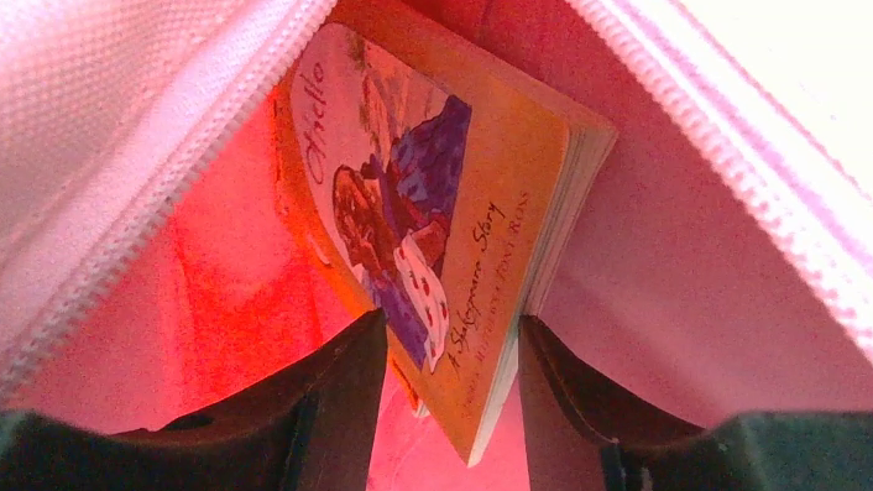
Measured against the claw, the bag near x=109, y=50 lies left.
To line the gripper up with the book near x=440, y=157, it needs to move 0.3 cm to the left.
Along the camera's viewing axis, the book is 15.1 cm out.
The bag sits 6.7 cm from the camera.
